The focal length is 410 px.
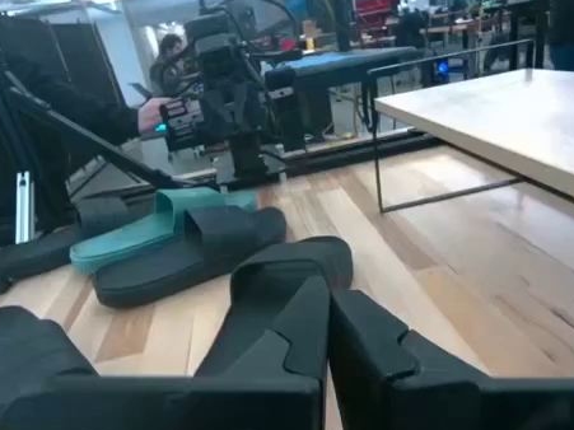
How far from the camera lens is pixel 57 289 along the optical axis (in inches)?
20.31

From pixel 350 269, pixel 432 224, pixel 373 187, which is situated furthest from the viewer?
pixel 373 187

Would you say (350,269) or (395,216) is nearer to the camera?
(350,269)

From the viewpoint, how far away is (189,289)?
0.459 metres

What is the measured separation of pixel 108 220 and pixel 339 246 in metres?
0.356

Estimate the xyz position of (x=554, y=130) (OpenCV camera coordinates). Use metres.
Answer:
(0.181, -0.057, 0.278)

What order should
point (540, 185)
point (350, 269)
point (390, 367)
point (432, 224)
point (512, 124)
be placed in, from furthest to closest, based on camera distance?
point (540, 185) → point (432, 224) → point (350, 269) → point (512, 124) → point (390, 367)

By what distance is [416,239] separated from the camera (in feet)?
1.545

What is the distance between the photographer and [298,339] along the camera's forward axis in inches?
2.75

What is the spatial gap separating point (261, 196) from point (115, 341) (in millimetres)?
358

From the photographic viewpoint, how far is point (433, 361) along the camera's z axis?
6.2 centimetres

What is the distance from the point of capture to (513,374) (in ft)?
0.916

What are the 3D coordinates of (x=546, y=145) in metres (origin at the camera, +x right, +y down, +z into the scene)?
(0.159, -0.042, 0.252)

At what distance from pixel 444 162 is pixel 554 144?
0.453 metres

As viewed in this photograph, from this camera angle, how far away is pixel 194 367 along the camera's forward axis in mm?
343

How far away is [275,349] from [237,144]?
684 millimetres

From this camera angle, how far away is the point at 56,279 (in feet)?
1.784

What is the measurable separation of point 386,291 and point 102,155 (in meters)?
0.552

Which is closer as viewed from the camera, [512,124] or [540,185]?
[512,124]

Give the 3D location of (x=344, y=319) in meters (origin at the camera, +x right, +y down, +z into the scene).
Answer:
(0.011, 0.021, 0.081)

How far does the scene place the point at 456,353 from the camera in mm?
306

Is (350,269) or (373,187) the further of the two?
(373,187)

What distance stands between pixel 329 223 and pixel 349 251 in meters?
0.128
